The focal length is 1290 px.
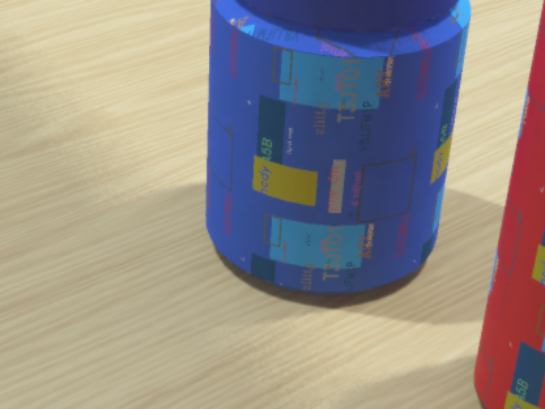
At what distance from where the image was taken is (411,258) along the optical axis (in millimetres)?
415

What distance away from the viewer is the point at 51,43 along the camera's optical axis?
0.554 metres

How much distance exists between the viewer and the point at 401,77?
1.216 feet

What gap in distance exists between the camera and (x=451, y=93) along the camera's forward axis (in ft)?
1.285

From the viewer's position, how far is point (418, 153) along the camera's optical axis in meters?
0.391

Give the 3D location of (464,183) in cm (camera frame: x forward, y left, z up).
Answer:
(47.7, -7.1, 0.8)

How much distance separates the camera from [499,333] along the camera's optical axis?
1.161ft

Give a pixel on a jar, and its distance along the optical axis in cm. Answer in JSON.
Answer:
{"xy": [333, 88], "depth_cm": 36.9}

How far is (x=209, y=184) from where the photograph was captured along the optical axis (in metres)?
0.421

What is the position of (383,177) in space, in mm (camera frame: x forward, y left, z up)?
(388, -33, 8)

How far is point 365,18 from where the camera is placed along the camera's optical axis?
1.182 ft
